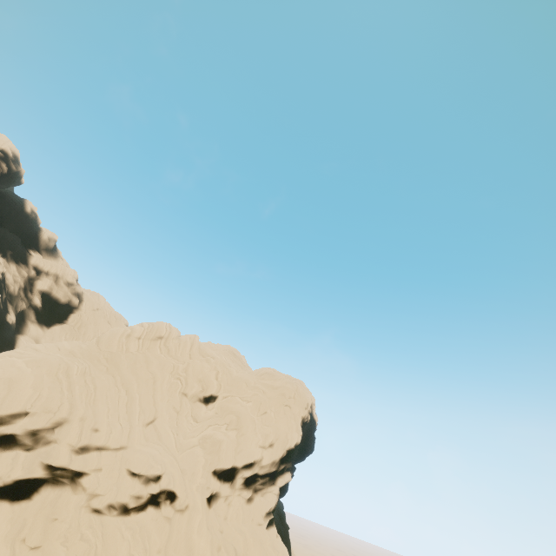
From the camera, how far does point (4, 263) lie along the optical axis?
69562 millimetres

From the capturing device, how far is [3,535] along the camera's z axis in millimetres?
22422

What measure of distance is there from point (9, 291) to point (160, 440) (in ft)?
218

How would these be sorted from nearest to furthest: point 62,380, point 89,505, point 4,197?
1. point 89,505
2. point 62,380
3. point 4,197

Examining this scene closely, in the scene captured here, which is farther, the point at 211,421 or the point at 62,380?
the point at 211,421

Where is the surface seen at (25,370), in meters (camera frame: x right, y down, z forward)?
(-25.55, 9.37, 28.14)

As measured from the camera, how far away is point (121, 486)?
2644 centimetres

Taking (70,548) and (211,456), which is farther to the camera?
(211,456)

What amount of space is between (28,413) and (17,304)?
64225 millimetres

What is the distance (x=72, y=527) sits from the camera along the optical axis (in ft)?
78.2

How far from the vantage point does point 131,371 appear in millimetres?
36562

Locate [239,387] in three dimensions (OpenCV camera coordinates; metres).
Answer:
(-5.55, 15.64, 39.88)

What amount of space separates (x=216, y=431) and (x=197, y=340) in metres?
17.2

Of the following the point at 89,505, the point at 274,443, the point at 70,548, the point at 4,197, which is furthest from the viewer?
the point at 4,197

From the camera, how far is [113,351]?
39.1m

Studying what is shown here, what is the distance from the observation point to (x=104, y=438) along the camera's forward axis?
1107 inches

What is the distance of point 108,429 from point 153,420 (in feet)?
18.3

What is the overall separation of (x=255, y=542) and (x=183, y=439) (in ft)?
41.8

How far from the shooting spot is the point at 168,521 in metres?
26.4

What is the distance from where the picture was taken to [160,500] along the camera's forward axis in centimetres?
2705

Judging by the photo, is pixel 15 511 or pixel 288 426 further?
pixel 288 426

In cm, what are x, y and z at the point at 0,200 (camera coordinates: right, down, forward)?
(-7607, -2131, 7619)

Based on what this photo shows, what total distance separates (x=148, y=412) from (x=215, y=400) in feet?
28.6
